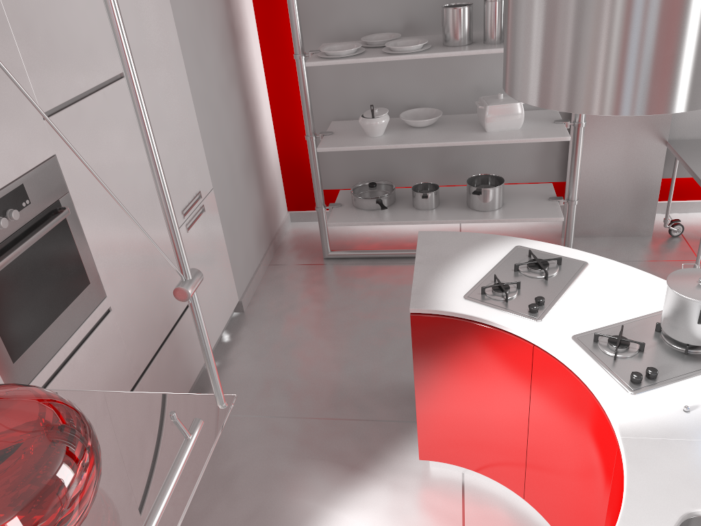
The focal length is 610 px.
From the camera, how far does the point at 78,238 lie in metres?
2.24

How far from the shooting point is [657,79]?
1406 millimetres

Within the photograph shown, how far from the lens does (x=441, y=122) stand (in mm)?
3876

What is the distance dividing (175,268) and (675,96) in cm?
129

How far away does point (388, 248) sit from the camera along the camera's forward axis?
4.43m

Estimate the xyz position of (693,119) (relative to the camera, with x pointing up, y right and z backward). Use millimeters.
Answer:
(906, 2170, -3837)

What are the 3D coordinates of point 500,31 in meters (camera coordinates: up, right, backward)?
(1.26, 0.82, -3.32)

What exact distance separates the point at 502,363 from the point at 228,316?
6.52ft

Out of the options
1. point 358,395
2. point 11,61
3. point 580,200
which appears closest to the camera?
point 11,61

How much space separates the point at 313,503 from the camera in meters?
2.57

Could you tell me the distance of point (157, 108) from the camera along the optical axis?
2.83m

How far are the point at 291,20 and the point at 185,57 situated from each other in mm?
757

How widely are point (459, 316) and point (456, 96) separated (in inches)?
88.7

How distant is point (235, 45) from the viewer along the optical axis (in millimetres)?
3827

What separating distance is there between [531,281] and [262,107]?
273cm

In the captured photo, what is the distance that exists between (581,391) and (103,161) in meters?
1.93

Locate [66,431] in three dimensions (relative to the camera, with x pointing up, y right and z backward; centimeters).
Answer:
(-16, -27, -58)

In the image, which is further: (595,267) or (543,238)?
(543,238)

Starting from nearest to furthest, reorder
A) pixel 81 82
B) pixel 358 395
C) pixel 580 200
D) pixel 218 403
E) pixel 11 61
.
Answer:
pixel 218 403 → pixel 11 61 → pixel 81 82 → pixel 358 395 → pixel 580 200

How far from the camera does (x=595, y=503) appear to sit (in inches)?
73.4

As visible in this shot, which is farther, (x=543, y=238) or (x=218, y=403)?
(x=543, y=238)

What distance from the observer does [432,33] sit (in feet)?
12.5

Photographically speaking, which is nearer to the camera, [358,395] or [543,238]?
[358,395]
